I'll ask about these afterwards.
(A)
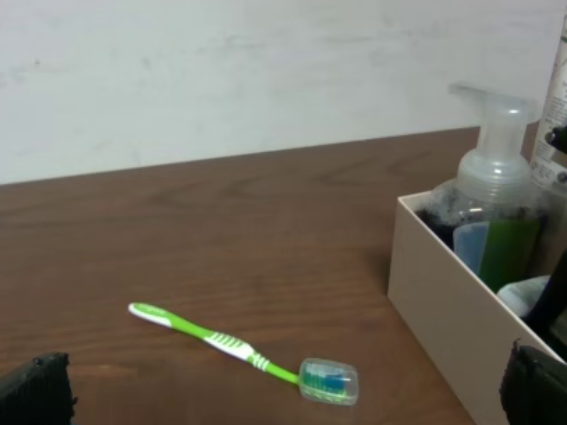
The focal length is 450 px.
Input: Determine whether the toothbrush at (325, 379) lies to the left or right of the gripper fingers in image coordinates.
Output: right
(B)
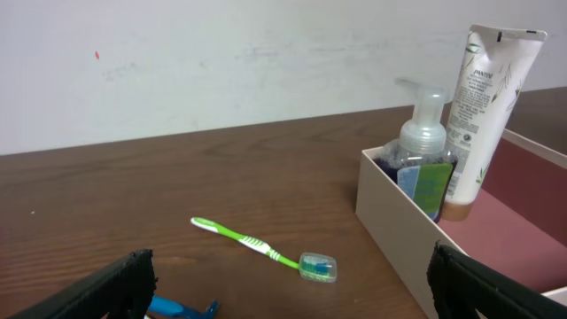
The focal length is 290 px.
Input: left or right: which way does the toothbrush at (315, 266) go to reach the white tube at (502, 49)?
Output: right
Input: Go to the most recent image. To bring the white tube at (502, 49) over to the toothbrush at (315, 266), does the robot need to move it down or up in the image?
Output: down
